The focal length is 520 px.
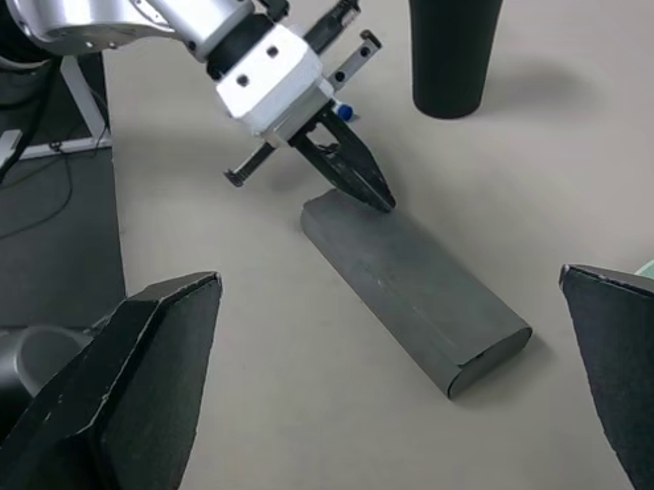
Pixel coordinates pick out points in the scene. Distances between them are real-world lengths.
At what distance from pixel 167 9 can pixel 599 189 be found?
292mm

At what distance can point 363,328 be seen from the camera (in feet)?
0.957

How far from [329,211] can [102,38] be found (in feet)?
0.572

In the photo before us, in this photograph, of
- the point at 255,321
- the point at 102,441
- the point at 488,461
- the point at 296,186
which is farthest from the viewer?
the point at 296,186

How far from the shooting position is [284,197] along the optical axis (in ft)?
1.216

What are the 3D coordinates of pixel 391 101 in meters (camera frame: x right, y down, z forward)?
(0.055, -0.122, 0.437)

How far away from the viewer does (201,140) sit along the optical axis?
422mm

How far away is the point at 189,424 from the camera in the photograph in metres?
0.086

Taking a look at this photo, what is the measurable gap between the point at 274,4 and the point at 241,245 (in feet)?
0.489

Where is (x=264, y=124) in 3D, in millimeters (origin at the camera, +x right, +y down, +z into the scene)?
(-33, -64, 277)

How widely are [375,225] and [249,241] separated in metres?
0.085

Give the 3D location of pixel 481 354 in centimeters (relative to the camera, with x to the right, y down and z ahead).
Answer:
(7.5, 5.3, 25.3)

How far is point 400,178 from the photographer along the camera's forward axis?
0.371m

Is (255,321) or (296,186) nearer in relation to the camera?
(255,321)

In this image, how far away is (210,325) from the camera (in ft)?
0.329

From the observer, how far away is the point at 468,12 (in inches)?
13.64

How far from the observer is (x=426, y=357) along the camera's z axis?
0.876ft

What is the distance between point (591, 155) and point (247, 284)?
258mm

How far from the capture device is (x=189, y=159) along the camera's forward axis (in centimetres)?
40.8

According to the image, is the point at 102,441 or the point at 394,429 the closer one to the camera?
the point at 102,441

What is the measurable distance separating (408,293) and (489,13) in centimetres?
21.2

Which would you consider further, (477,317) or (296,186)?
(296,186)

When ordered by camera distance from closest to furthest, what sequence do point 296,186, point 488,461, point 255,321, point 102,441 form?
point 102,441 < point 488,461 < point 255,321 < point 296,186
